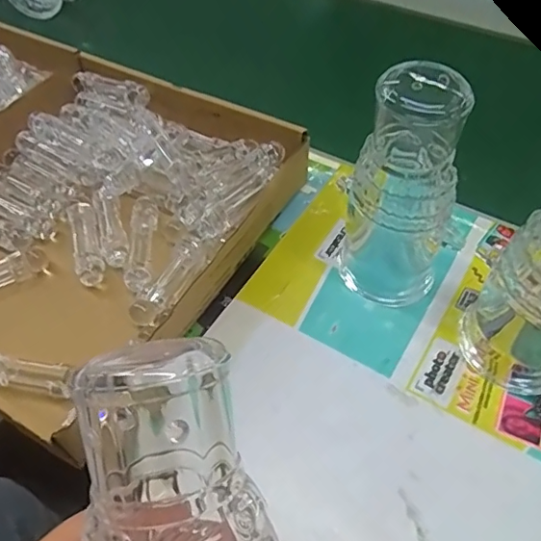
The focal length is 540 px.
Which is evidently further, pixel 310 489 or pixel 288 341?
pixel 288 341

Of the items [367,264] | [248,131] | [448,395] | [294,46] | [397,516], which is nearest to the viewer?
[397,516]

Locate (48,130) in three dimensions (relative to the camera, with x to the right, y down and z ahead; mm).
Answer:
(-205, -129, 497)

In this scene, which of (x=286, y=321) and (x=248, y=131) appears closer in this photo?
(x=286, y=321)

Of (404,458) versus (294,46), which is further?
(294,46)

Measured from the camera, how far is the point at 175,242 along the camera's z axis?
0.454 m

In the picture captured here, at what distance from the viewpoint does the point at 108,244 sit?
0.441m

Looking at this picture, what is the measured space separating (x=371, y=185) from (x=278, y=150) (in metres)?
0.145

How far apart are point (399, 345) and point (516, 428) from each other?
0.095 meters

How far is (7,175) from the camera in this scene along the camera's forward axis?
50.0 centimetres

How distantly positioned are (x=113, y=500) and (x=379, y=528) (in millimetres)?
218

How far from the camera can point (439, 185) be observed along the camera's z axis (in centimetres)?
33.7

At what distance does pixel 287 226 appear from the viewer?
1.562 feet

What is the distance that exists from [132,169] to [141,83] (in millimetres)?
110

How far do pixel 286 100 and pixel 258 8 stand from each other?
0.164 m

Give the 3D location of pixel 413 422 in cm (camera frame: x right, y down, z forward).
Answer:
(9.8, 10.4, 36.8)

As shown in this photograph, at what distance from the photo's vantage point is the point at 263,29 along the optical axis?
2.906 ft

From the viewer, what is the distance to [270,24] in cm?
88.2

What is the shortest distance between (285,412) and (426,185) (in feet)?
0.584

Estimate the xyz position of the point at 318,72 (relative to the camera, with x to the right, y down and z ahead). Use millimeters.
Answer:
(83, -343, 932)

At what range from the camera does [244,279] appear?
45.0 cm

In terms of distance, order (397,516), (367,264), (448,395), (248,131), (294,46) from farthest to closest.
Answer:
(294,46) > (248,131) > (367,264) > (448,395) > (397,516)

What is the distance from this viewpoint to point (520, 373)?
0.384 metres
